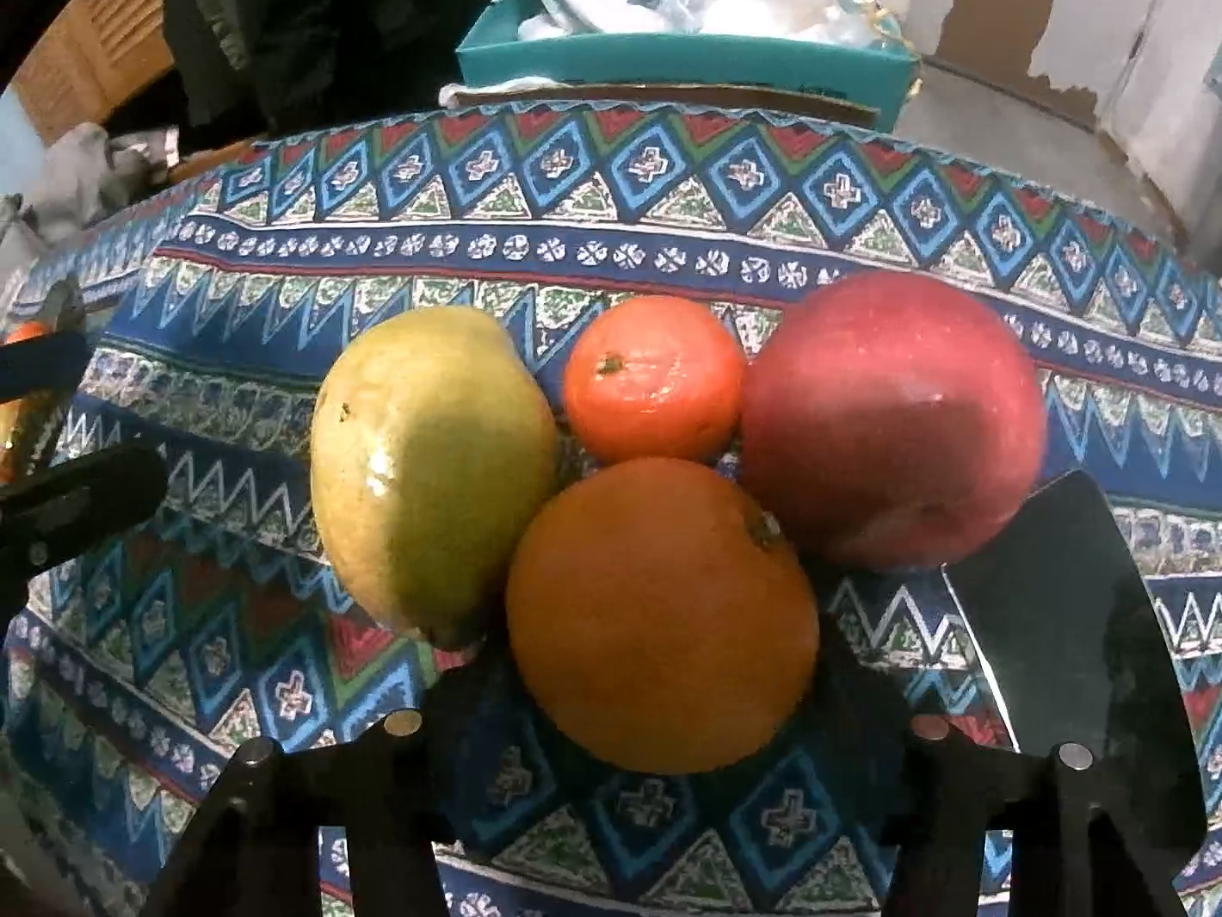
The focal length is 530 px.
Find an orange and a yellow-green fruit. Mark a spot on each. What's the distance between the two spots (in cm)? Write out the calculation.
Orange: at (662, 609), depth: about 8.2 cm
Yellow-green fruit: at (432, 430), depth: about 9.0 cm
Difference in the image plane: about 5.1 cm
Depth difference = 9.0 - 8.2 = 0.8 cm
Straight-line distance = sqrt(difference in the image plane^2 + depth difference^2) = sqrt(5.1^2 + 0.8^2) = 5.2 cm
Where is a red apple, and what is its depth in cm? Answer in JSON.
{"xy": [891, 403], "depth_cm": 8.6}
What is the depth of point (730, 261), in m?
0.168
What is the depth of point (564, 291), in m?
0.168
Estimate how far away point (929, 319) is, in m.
0.088
